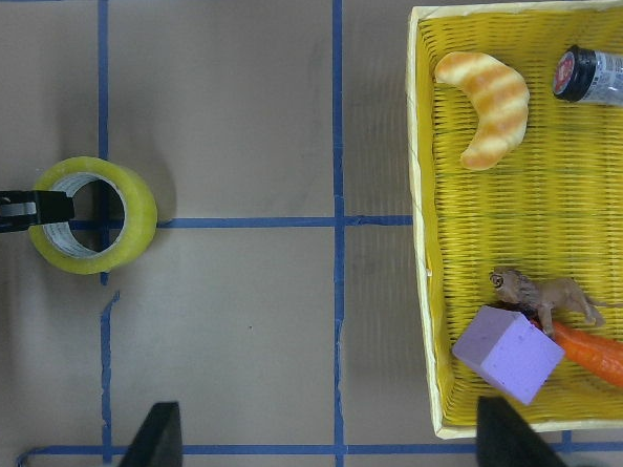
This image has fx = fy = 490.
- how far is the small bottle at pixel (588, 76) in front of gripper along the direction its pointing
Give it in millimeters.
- 302 millimeters
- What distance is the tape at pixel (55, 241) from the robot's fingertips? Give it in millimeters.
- 380 millimeters
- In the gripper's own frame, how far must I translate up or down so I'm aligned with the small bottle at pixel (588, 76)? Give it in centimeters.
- up 17.2 centimeters
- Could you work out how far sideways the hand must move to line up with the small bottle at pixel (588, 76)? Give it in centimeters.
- right 25.7 centimeters
